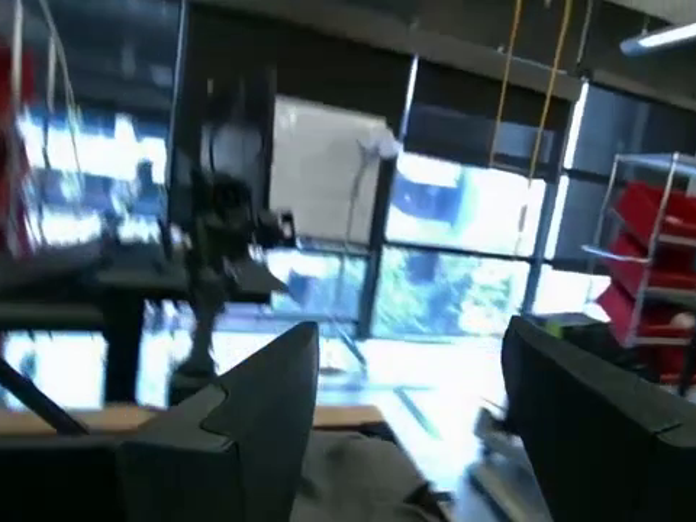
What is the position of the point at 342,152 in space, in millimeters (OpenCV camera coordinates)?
(-31, -779, 3383)

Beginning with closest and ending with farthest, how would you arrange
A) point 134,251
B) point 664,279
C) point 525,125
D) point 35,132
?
point 134,251 → point 35,132 → point 664,279 → point 525,125

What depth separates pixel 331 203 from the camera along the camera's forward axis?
343.8cm

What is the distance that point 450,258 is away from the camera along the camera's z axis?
3.974m

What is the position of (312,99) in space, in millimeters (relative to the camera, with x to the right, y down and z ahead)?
(-255, -1185, 3442)

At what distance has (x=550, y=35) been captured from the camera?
3.676m

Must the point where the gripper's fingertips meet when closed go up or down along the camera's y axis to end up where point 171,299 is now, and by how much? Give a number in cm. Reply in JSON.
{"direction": "down", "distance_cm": 7.1}

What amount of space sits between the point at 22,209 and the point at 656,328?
12.134 ft

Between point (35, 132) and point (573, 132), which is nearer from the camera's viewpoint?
point (35, 132)

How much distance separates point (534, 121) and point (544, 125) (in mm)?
103

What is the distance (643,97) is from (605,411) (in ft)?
15.824

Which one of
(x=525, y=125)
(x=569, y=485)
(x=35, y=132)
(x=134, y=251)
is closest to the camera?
(x=569, y=485)

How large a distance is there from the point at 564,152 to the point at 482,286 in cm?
134.7

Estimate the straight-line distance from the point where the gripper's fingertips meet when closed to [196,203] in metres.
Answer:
0.607

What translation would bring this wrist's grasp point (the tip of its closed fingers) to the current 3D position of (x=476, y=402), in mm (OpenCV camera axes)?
(828, 907, 2913)

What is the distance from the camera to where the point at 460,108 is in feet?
12.159

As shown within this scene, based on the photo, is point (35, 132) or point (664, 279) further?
point (664, 279)

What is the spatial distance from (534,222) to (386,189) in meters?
1.422

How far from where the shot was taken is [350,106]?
138.06 inches

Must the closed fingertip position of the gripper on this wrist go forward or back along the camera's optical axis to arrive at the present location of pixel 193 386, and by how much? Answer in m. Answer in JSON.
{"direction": "forward", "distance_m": 0.658}

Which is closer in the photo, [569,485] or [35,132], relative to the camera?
[569,485]

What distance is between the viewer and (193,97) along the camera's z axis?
129.63 inches

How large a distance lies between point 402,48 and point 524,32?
1.025 meters

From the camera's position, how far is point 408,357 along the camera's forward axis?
3697 millimetres

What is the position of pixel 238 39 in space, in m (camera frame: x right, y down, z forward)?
(-0.759, -1.543, 3.292)

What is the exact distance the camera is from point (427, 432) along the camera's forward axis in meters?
2.577

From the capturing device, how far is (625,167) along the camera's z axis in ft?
12.699
